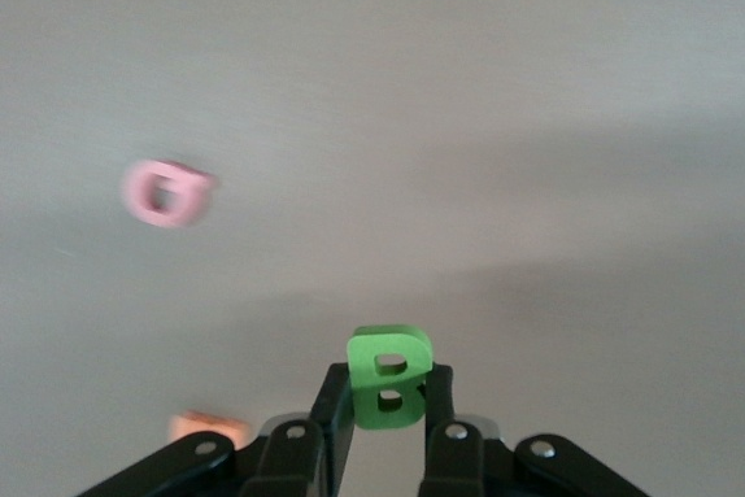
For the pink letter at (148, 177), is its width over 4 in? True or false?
false
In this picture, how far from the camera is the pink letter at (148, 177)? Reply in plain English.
From the lens, the pink letter at (148, 177) is about 24.6 cm away.
